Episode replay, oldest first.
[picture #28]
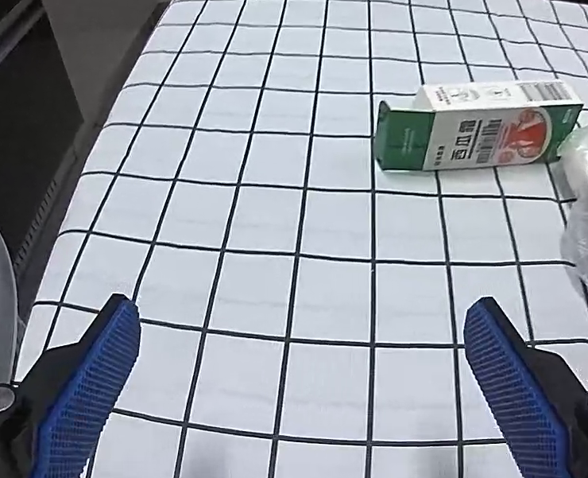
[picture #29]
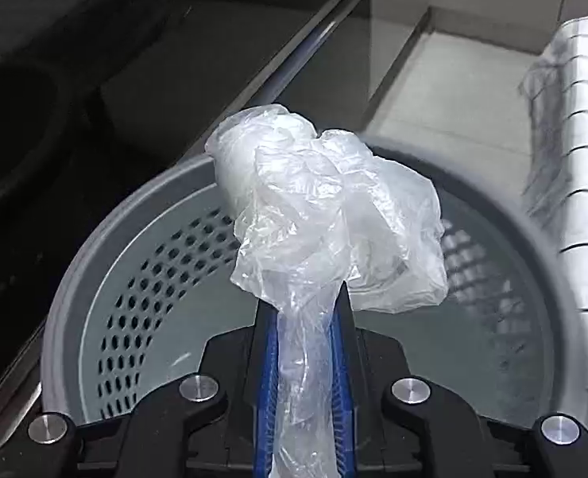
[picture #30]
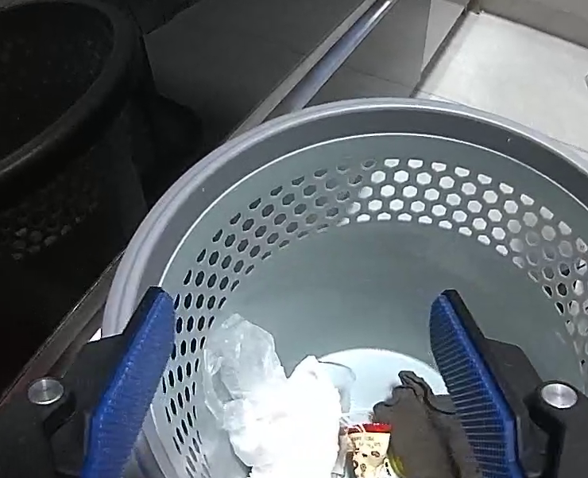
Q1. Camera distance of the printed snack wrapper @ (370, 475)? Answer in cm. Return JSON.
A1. {"answer_cm": 35.5}

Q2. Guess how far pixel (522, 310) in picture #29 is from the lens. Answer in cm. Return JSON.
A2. {"answer_cm": 24.7}

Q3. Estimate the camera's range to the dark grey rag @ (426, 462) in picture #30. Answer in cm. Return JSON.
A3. {"answer_cm": 35.5}

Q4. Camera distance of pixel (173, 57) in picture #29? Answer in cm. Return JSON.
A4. {"answer_cm": 35.3}

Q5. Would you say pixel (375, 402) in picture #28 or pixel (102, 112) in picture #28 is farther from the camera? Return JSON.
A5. {"answer": "pixel (102, 112) in picture #28"}

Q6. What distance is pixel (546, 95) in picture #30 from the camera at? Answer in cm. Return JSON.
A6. {"answer_cm": 95.4}

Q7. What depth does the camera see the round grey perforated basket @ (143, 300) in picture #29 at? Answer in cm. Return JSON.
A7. {"answer_cm": 30.0}

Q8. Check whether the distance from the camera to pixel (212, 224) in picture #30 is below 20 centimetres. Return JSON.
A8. {"answer": false}

